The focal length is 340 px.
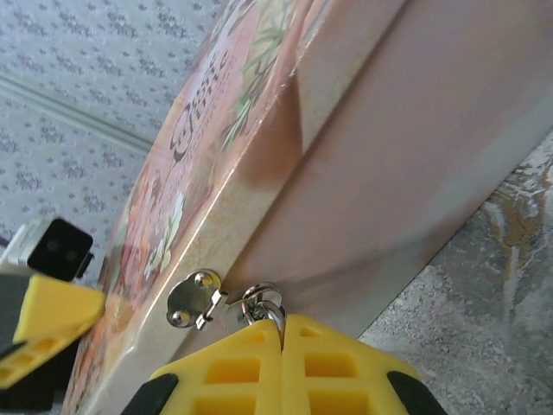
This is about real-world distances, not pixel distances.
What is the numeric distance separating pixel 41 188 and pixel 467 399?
2.713 feet

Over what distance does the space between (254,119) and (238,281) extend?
4.6 centimetres

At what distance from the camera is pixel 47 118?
74.2cm

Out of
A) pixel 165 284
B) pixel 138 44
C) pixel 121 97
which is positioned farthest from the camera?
pixel 121 97

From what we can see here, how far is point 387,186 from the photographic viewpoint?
95mm

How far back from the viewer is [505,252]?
104 millimetres

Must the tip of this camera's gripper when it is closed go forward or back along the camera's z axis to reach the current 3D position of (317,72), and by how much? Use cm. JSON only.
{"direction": "back", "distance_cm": 2.1}

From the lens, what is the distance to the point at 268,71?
0.086 meters

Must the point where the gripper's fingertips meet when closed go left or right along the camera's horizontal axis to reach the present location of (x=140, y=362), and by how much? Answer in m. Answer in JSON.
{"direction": "left", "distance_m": 0.045}

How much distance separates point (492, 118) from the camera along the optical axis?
93mm

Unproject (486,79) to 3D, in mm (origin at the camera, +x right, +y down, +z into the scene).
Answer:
(53, -33, 86)

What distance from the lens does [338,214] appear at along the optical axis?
0.096 m

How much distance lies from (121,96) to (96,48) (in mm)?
120

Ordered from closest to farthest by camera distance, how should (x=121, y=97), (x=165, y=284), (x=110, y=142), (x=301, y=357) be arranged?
(x=301, y=357)
(x=165, y=284)
(x=121, y=97)
(x=110, y=142)

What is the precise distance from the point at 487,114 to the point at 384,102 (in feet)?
0.111

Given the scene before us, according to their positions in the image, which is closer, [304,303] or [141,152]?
[304,303]

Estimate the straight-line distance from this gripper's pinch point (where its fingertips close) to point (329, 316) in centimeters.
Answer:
3.6

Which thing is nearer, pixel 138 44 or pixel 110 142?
pixel 138 44

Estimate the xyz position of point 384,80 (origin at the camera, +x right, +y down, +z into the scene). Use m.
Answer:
(0.024, -0.029, 0.077)

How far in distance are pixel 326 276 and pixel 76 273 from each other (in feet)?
0.789

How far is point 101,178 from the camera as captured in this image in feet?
2.545

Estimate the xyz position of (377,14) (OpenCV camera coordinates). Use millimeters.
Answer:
(20, -40, 68)

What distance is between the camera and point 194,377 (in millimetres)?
63

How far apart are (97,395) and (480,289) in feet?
0.441

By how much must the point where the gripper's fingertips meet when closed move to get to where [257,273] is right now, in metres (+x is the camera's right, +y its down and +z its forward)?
(-0.007, -0.016, 0.005)

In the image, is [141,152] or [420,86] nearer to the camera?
[420,86]

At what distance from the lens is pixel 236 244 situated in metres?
0.090
